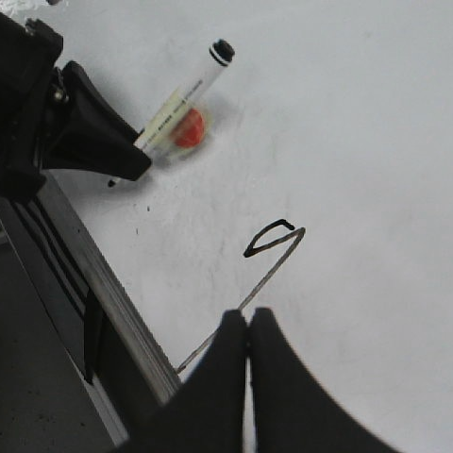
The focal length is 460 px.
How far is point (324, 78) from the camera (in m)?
0.314
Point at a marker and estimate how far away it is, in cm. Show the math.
Position in the image: (214, 63)
Endpoints: (141, 149), (229, 44)
Size in pixels = √((229 - 141)² + (149 - 44)²) = 137 px
Real size ≈ 9.4 cm
Depth = focal length · real size / size in pixels = 460 · 9.4 / 137 = 31.6 cm
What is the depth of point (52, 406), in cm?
114.1
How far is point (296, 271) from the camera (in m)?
0.294
